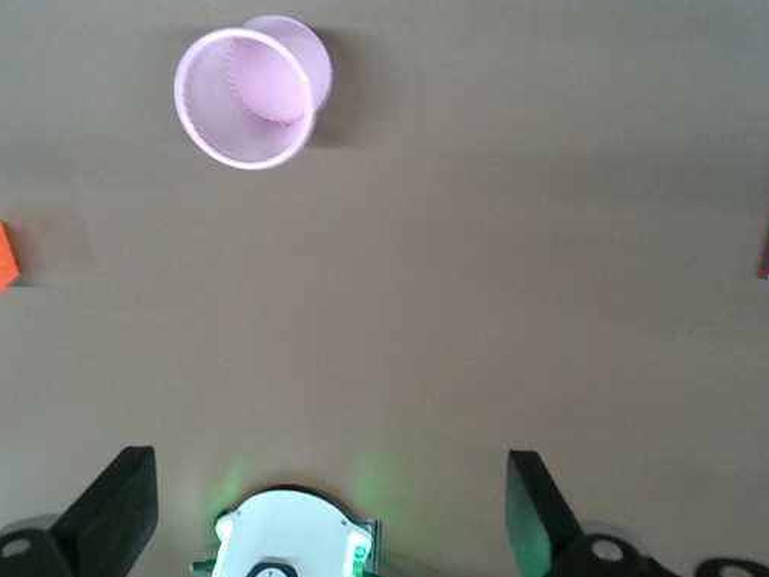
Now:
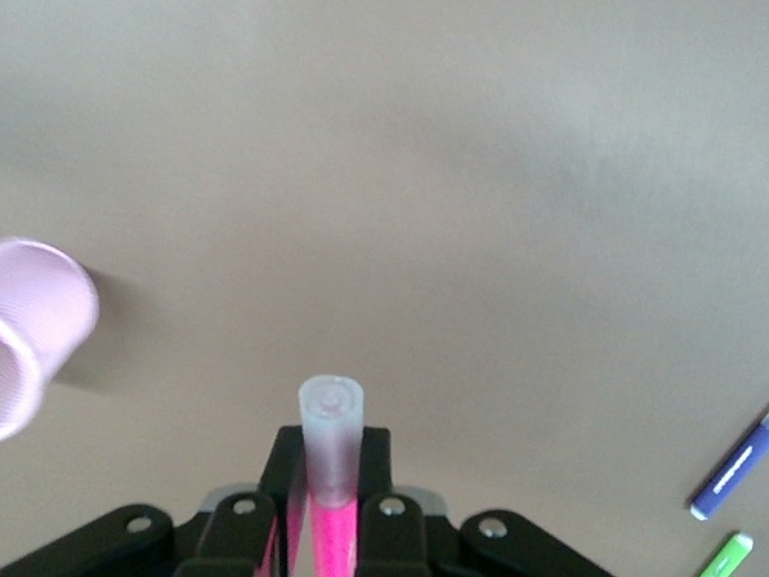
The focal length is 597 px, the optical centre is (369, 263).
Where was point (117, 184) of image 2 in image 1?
out of view
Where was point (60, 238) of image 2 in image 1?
[297, 12]
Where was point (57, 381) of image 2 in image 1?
[324, 151]
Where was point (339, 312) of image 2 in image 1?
[559, 5]
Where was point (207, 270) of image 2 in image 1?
[426, 1]
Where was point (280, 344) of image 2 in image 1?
[508, 58]
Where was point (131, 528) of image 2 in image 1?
on the gripper
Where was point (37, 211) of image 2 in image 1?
out of view
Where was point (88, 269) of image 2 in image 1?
[325, 35]
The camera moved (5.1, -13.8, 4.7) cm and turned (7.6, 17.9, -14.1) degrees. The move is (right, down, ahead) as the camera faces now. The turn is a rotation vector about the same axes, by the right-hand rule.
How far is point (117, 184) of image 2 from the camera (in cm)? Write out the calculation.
Same point in image 1: out of view, so can't triangulate
Estimated depth ≈ 37.7 cm
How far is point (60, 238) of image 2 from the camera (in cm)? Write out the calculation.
Same point in image 1: (297, 12)
Lens distortion: small
With the camera's turn undone = (297, 12) rotated by (-7.6, -17.9, 14.1) degrees = (162, 53)
Disparity in y = 53 − 238 = -185 px
Pixels from centre = 53 − 263 = -210 px
Depth = (focal length × move down − pixels from centre × move ahead) ÷ disparity = (597 × (-13.8) − (-210) × 4.7) ÷ (-185) = (-8238.6 − (-987)) ÷ (-185) = -7251.6 ÷ (-185) = 39.2 cm
